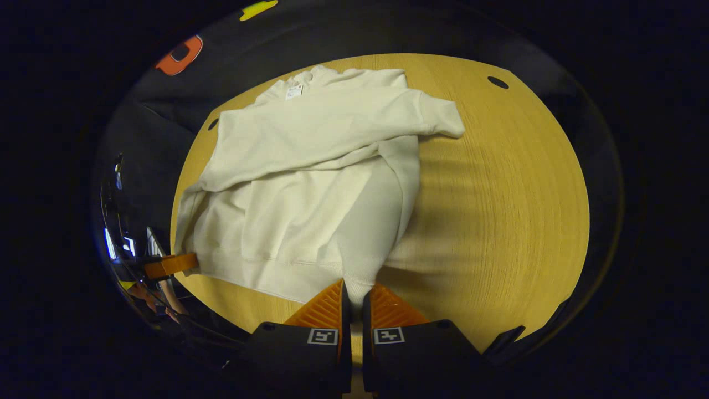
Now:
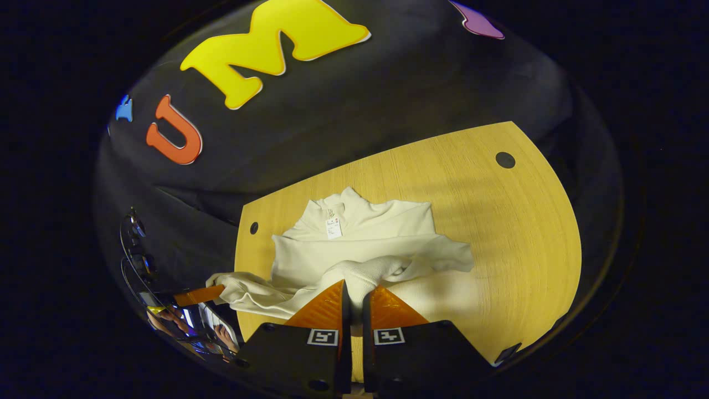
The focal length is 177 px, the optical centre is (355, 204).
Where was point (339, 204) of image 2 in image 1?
[307, 75]
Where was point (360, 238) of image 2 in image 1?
[321, 96]
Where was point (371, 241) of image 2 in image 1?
[332, 97]
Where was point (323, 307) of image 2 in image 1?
on the gripper
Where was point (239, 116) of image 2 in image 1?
out of view
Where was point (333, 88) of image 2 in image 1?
out of view
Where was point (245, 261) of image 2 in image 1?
[193, 156]
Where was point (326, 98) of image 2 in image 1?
out of view
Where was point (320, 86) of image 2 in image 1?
out of view
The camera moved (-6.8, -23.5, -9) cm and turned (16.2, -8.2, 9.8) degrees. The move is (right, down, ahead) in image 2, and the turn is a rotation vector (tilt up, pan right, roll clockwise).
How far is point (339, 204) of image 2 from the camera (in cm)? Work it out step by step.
Same point in image 1: (307, 75)
Lens distortion: too large to triangulate
Depth by eye ≈ 50.9 cm
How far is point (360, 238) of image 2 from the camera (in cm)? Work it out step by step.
Same point in image 1: (321, 96)
Lens distortion: too large to triangulate
Depth by eye ≈ 43.8 cm
